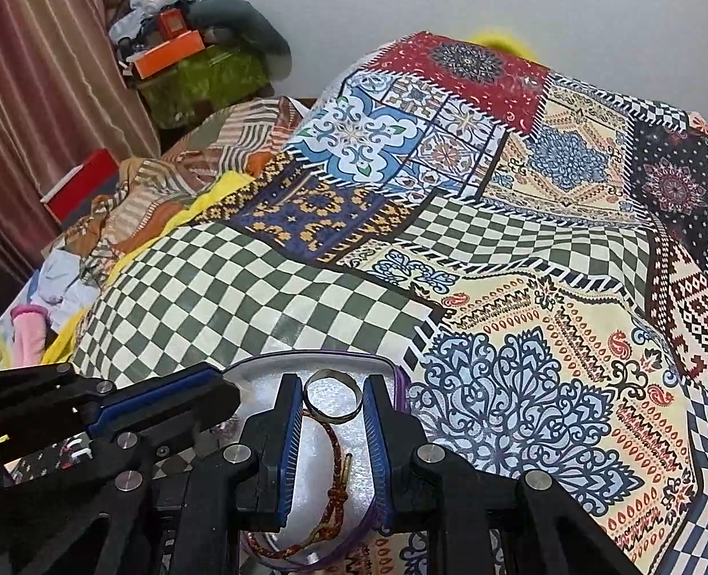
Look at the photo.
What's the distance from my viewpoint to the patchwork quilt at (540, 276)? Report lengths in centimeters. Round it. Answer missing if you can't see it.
20 cm
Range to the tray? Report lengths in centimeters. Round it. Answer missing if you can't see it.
16 cm
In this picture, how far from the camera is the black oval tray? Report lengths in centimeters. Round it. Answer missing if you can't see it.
missing
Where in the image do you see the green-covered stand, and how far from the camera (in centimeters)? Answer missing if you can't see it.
(201, 75), 113 cm
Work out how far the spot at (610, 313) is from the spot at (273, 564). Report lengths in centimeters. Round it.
22 cm
